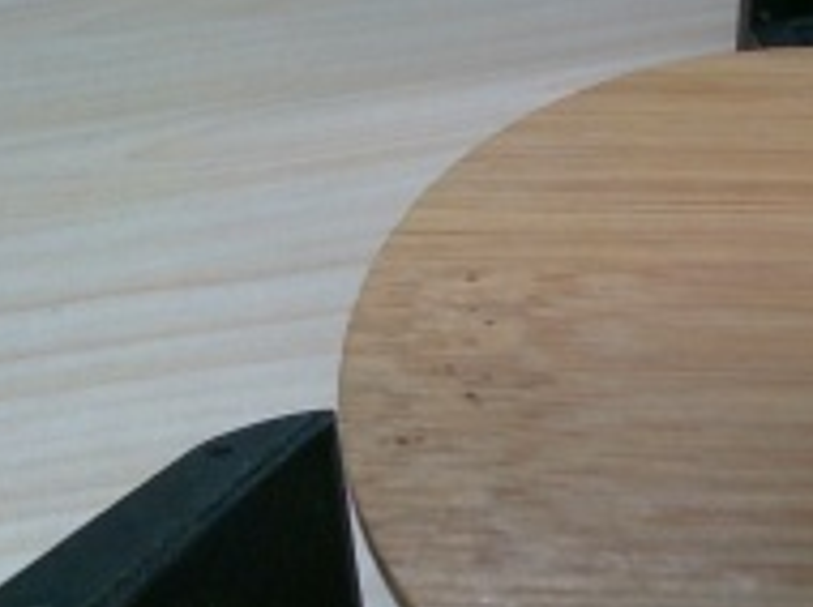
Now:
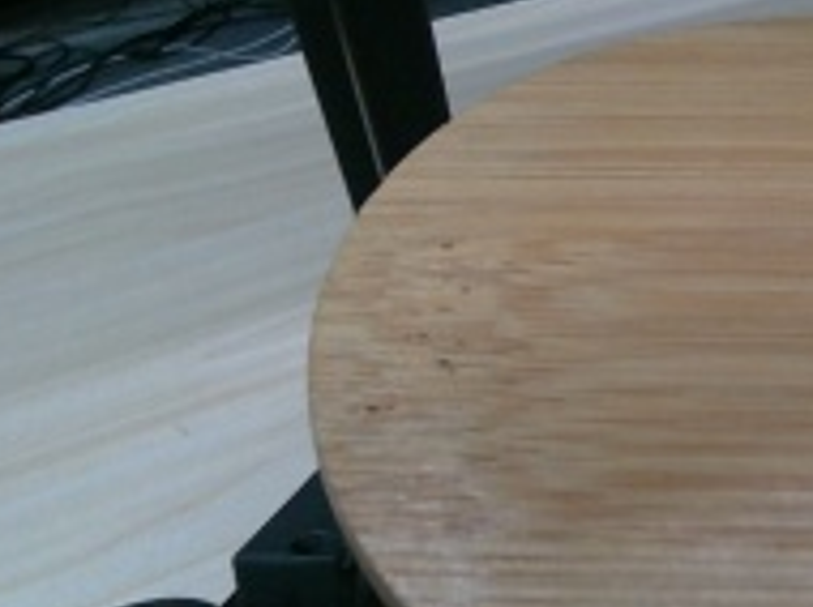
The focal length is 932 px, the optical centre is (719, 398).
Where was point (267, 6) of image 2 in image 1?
out of view
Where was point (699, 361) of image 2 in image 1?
moved
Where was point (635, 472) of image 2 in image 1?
moved
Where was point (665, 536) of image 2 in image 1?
moved
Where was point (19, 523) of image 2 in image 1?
[372, 207]
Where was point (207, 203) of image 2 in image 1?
out of view
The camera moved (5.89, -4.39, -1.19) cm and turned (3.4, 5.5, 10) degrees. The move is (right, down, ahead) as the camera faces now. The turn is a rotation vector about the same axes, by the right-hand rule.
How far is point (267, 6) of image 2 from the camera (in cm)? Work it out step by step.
In image 1: out of view, so can't triangulate
Depth ≈ 188.1 cm
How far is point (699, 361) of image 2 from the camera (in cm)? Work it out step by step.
In image 1: it moved, so can't triangulate
Depth ≈ 5.6 cm
